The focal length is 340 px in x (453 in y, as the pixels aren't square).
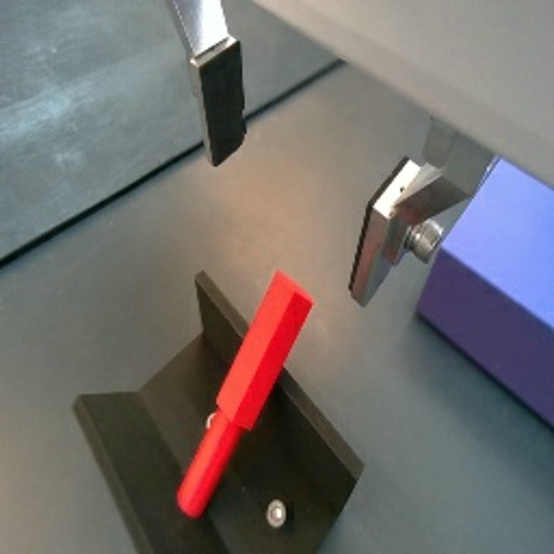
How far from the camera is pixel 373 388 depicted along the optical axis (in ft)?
0.721

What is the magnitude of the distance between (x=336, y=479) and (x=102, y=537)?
0.402 ft

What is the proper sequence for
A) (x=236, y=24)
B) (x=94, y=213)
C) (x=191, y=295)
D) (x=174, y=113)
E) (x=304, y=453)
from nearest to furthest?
(x=304, y=453) → (x=191, y=295) → (x=94, y=213) → (x=174, y=113) → (x=236, y=24)

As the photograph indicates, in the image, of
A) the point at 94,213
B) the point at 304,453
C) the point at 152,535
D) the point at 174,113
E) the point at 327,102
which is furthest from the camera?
the point at 327,102

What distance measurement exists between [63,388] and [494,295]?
26.9cm

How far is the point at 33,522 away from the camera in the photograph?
176mm

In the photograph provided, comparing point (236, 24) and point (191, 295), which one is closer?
point (191, 295)

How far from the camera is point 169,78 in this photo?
1.098ft

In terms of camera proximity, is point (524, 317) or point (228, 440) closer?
point (228, 440)

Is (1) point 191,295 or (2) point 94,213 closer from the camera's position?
(1) point 191,295

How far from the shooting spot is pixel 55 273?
0.859 ft

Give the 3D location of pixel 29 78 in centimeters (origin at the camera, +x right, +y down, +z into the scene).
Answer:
(-19.9, -12.2, 27.6)

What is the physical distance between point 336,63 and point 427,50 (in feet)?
1.469

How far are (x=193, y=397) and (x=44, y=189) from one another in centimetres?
19.0

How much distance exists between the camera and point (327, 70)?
1.480ft

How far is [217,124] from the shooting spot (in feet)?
0.560

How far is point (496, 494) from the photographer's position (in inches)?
7.42

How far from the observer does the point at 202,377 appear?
213 millimetres

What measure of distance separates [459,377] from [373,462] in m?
0.079

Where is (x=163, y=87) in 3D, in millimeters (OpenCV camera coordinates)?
(-106, -140, 331)

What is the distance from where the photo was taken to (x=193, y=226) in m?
0.293

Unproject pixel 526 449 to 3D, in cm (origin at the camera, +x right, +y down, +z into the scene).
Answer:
(15.4, 7.8, 20.2)

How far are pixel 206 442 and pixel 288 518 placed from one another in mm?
54
